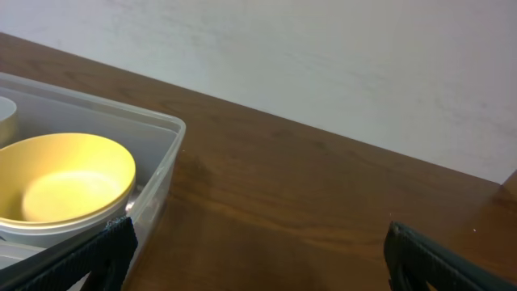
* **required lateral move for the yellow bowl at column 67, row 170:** left
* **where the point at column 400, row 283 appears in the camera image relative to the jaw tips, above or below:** below
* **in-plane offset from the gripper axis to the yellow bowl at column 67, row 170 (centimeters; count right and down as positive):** -20, 7
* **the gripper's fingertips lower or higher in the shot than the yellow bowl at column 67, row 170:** lower
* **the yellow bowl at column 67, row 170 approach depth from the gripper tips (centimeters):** 16
